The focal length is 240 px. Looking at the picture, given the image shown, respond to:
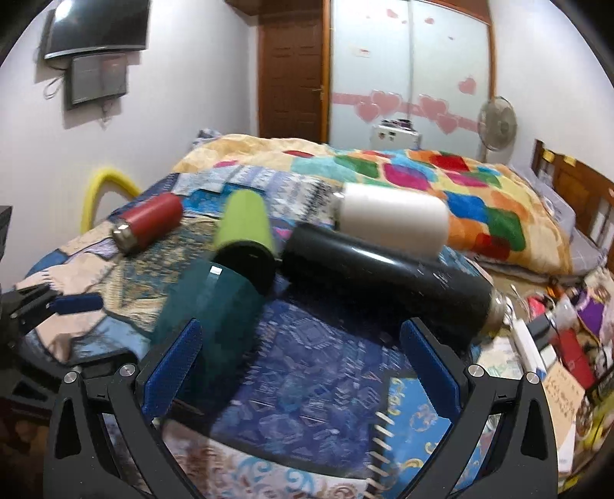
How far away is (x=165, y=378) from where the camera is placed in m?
0.068

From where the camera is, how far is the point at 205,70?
4.893 ft

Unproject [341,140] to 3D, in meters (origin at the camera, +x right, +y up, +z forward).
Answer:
(0.374, 1.025, 1.940)

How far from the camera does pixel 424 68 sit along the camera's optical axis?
4.357 ft

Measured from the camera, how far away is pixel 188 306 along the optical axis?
12.5cm

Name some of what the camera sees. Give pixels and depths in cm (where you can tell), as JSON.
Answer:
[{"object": "cluttered side table", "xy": [556, 345]}, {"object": "yellow chair", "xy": [103, 184], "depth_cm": 94.3}]

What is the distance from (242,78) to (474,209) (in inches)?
105.83

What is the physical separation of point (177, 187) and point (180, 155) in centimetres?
116.9

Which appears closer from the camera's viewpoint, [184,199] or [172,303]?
[172,303]

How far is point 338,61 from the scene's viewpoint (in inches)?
59.93

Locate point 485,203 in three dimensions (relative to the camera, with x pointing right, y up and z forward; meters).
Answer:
(0.597, 0.164, 0.578)

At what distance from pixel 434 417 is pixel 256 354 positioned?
14.5 centimetres

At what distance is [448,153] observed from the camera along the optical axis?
0.871m

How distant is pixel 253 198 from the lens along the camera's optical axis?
0.302 m

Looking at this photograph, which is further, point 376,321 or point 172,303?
point 376,321

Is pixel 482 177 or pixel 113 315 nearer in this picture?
pixel 113 315

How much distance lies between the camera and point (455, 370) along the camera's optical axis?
0.062 m

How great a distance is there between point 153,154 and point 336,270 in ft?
5.410
